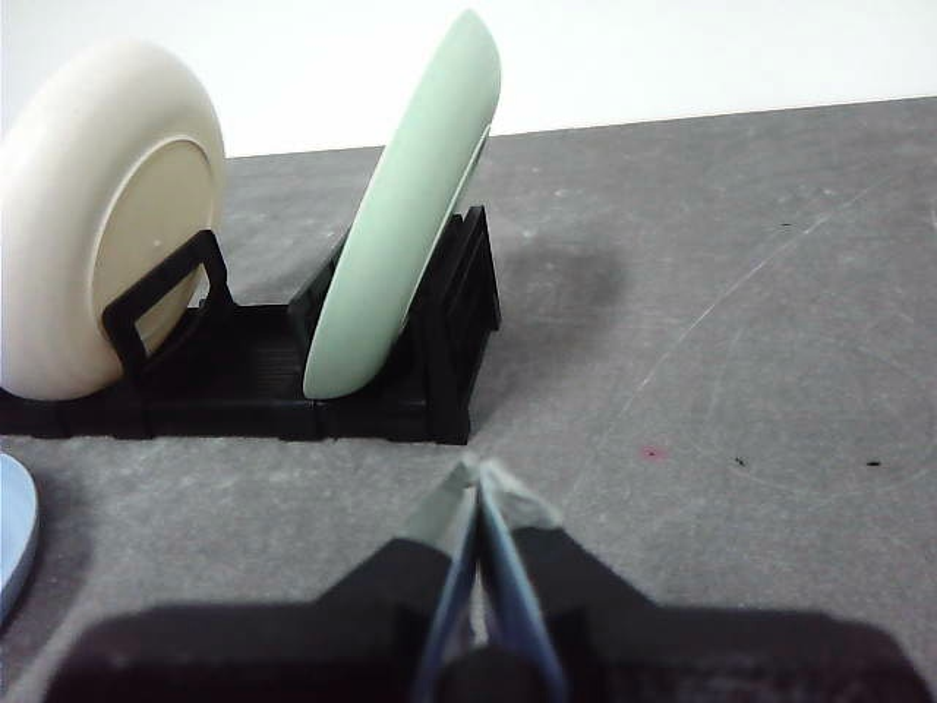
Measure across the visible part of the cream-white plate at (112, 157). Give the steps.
Physical size ≈ 17.1 cm
Edges: (112, 43), (112, 381)
Apparent size = 381 - 43 = 338 px
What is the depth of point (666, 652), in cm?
5.4
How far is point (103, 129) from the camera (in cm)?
28.7
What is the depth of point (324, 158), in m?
0.785
